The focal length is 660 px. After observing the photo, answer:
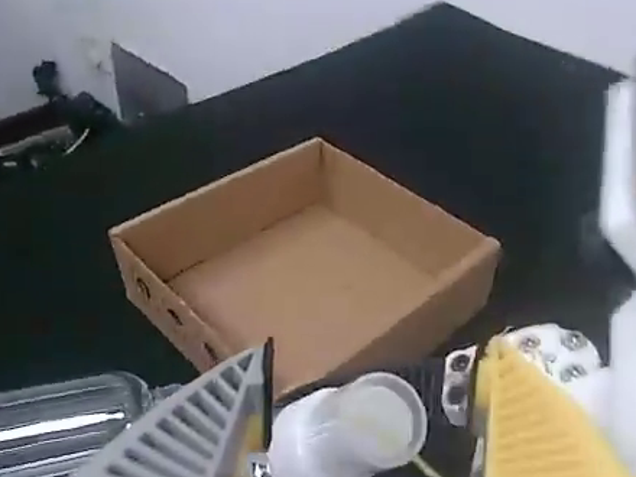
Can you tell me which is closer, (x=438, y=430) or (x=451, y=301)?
(x=438, y=430)

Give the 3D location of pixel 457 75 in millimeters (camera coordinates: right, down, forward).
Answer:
(131, -153, 614)

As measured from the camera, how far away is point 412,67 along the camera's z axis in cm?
62.9

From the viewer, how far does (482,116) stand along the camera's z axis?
0.56m

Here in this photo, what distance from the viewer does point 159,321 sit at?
38.4 cm

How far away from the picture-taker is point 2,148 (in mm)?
1703

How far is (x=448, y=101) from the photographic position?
0.58m

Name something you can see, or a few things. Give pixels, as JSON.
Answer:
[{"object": "box wall", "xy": [441, 289]}]

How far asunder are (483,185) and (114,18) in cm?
108.8

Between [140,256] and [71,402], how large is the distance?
9.6 centimetres

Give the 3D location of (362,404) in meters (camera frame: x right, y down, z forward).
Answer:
(0.010, 0.037, 0.148)

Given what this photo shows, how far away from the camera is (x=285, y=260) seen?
1.407 ft

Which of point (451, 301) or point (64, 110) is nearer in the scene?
point (451, 301)

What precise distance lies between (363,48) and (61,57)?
123.0 cm

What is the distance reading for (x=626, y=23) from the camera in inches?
24.05

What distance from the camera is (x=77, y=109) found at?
1.64 meters

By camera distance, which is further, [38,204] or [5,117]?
[5,117]
